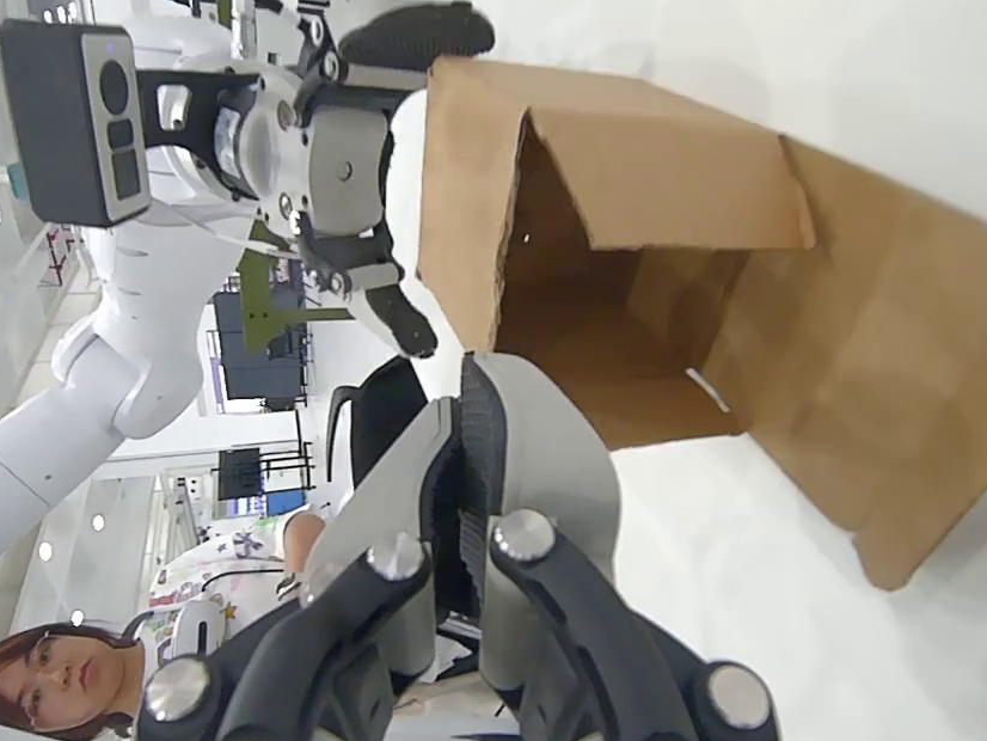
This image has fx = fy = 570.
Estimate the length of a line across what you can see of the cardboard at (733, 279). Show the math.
Actual size ≈ 9.2 cm
Edge pixels: (649, 442), (804, 145)
Size in the image = √((804 - 649)² + (442 - 145)²) = 335 px
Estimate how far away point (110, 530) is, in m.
4.637
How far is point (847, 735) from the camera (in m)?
0.154
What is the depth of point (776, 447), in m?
0.166
